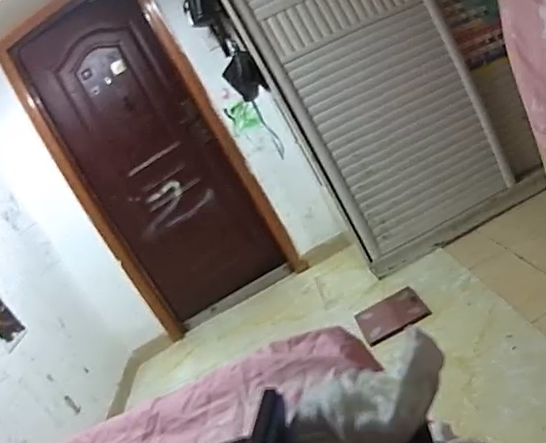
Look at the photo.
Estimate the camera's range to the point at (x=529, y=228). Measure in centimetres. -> Looks like 185.7 centimetres.
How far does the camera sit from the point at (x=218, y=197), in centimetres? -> It's about 276.5 centimetres away.
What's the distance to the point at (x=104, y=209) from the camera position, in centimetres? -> I'd say 271.3 centimetres.
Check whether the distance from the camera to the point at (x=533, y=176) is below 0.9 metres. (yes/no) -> no
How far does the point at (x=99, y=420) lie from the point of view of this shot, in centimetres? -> Approximately 215.1 centimetres.
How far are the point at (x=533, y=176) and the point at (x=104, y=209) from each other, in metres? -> I'd say 2.256 metres.
